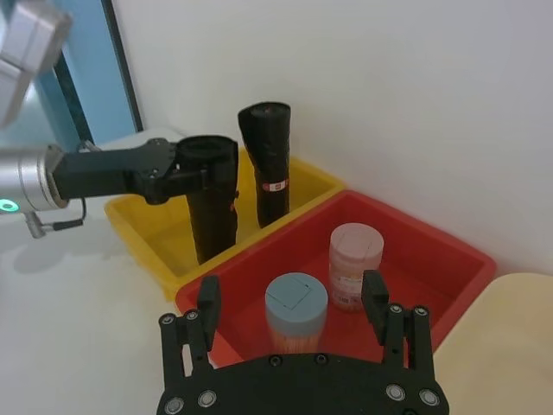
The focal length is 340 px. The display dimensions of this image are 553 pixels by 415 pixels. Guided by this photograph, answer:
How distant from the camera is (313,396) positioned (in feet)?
0.329

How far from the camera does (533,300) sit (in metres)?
0.289

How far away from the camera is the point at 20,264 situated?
43.6cm

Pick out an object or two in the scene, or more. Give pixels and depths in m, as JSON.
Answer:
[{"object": "bag", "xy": [212, 213], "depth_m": 0.331}, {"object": "red-and-white label", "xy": [276, 186], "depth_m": 0.405}]

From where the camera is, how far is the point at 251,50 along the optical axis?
0.458 metres

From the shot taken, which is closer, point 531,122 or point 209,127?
point 531,122

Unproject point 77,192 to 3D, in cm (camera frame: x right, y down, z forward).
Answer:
(-16.6, -1.3, 28.6)

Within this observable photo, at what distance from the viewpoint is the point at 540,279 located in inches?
11.06

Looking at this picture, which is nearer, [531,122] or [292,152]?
[531,122]

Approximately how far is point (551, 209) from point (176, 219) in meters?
0.413

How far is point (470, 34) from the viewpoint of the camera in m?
0.265

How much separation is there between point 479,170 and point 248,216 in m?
0.286

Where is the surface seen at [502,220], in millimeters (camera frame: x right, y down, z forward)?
(207, 11, 305)

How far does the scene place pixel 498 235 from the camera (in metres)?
0.313

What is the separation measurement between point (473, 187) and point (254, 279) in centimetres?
22.6

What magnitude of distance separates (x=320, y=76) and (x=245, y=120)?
0.109 m

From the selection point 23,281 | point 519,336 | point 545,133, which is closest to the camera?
point 545,133

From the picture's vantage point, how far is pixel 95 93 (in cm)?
135.7
